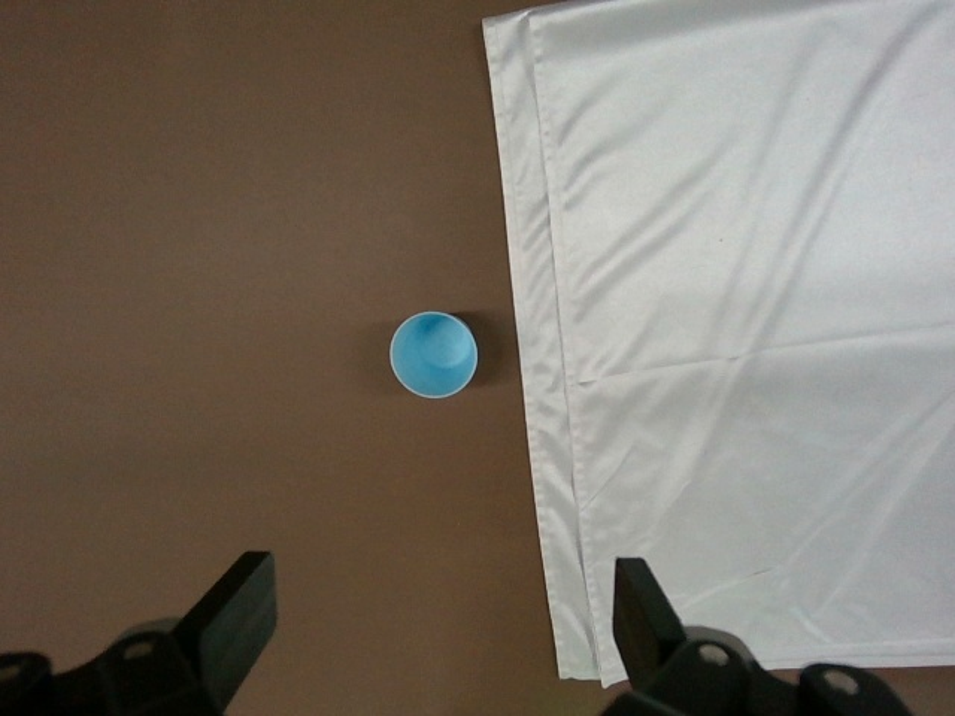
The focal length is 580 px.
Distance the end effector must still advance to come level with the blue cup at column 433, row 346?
about 0.423 metres
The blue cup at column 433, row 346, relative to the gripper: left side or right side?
left
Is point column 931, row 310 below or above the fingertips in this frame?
above
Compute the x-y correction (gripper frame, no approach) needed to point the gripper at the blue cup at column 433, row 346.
left by 0.039 metres, up by 0.043 metres
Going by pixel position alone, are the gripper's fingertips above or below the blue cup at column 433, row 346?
below
